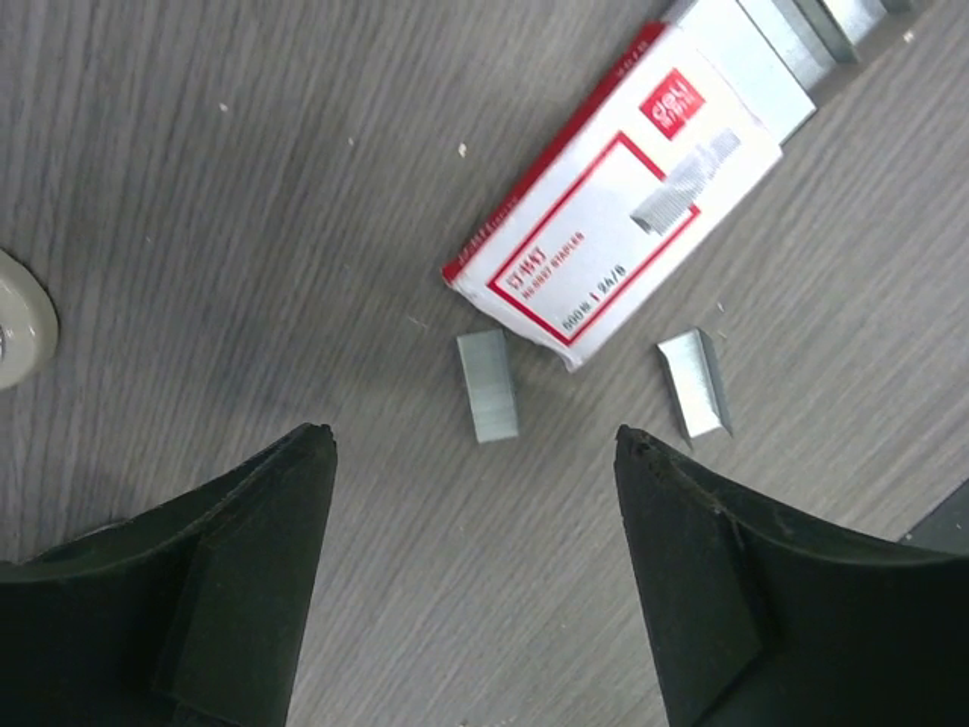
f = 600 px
Distance from the fingertips to the box at pixel (663, 147): 0.080 meters.
